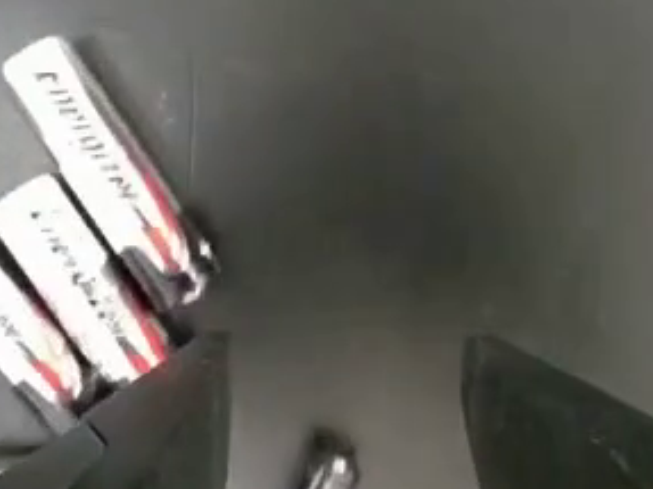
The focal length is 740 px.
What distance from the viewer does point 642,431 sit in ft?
0.247

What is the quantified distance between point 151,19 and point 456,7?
54 millimetres

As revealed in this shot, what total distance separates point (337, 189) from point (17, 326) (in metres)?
0.062

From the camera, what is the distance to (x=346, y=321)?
13.8 centimetres

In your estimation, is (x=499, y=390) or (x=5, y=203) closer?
(x=499, y=390)

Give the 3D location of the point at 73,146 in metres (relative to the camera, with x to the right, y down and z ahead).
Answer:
(-0.042, -0.016, 0.121)

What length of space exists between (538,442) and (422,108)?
0.069m

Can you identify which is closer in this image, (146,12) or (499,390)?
(499,390)

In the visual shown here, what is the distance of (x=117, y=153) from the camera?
0.122m

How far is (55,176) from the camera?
0.130 meters

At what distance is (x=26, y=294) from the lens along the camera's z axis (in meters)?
0.128

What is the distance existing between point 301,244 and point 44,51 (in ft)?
0.182

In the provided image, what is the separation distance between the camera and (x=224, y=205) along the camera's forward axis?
5.26 inches

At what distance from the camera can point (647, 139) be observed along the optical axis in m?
0.136

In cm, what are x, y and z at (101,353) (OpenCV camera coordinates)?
(-3.9, 1.9, 12.6)

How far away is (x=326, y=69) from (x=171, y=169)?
0.108 feet

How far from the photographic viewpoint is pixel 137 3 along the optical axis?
12.8 cm

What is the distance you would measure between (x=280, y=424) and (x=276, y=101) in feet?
0.199

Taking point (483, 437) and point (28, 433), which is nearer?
point (483, 437)

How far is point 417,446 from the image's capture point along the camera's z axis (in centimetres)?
14.3

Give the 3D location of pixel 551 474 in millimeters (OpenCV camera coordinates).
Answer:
(24, 24, 80)
